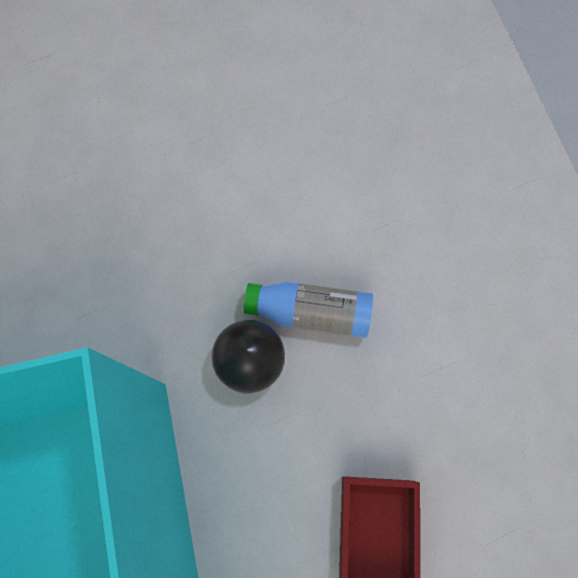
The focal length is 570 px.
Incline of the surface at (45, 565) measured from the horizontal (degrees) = 0
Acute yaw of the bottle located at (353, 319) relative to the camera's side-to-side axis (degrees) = 9
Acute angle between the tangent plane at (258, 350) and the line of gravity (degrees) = 70
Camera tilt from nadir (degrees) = 16
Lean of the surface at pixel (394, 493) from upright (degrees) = 90
